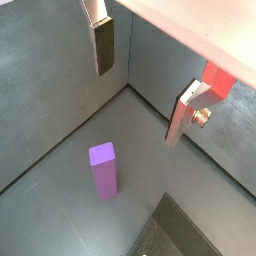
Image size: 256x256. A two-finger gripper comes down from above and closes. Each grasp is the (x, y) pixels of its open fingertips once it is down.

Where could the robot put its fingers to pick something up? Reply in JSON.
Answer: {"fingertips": [[84, 192], [121, 147]]}

